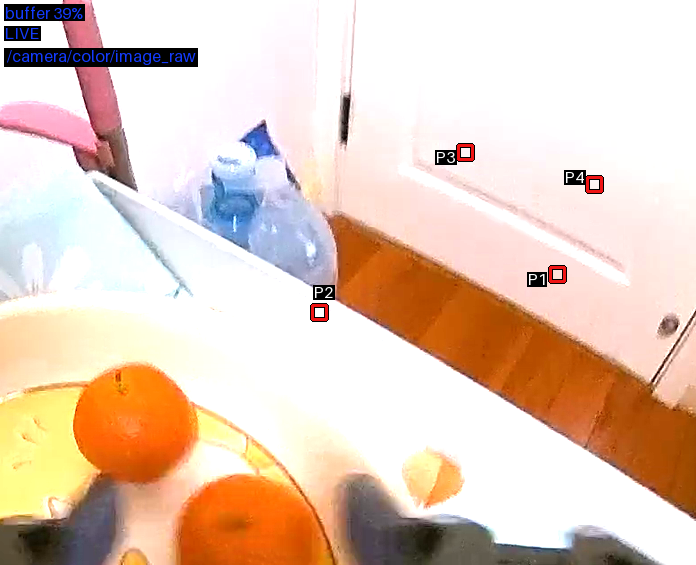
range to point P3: 118.9 cm
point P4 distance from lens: 106.6 cm
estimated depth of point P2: 21.0 cm
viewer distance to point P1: 122.3 cm
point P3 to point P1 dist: 28.4 cm
